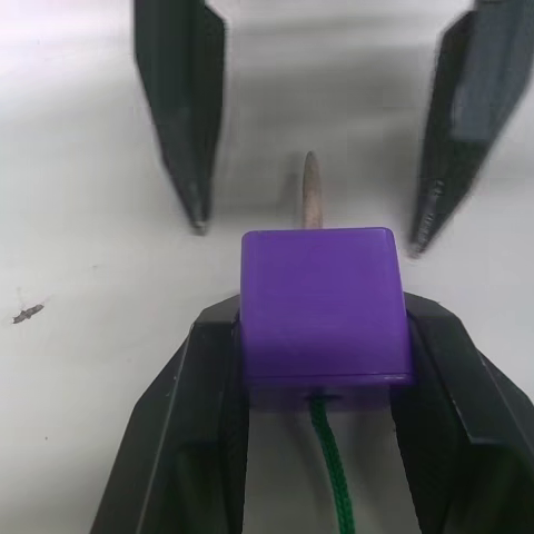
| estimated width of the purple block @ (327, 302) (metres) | 0.028 |
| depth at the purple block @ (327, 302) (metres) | 0.074 |
